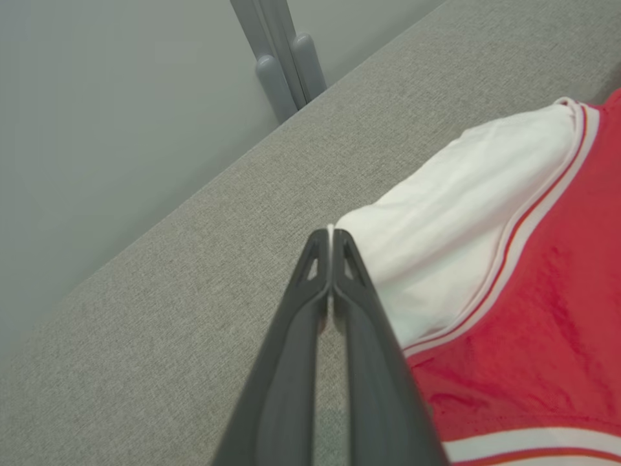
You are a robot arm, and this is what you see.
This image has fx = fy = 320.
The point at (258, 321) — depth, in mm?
about 199 millimeters
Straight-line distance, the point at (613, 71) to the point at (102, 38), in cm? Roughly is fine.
about 49 centimeters
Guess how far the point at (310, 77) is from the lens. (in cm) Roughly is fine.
about 54 centimeters
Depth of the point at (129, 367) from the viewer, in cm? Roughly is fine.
about 21 centimeters
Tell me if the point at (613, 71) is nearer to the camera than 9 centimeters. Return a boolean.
false
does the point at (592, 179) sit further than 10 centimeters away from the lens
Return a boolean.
true
